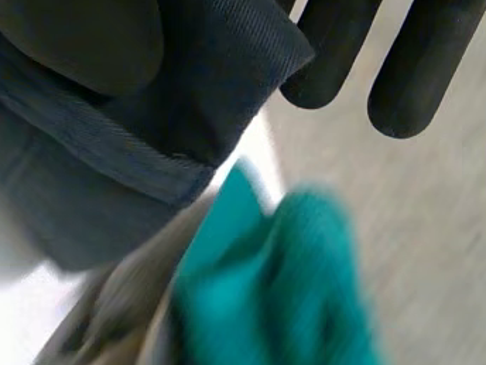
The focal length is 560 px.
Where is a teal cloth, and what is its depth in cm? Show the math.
Location: (279, 340)
Edge pixels: (186, 346), (362, 303)
Apparent size = √((362 − 186)² + (346 − 303)²) = 181 px
True size ≈ 7.6 cm
Distance from the camera = focal length × true size / apparent size = 560 × 7.6 / 181 = 23.5 cm
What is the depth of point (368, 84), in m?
0.624
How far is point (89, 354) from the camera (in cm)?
26.0
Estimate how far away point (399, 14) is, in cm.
59.6
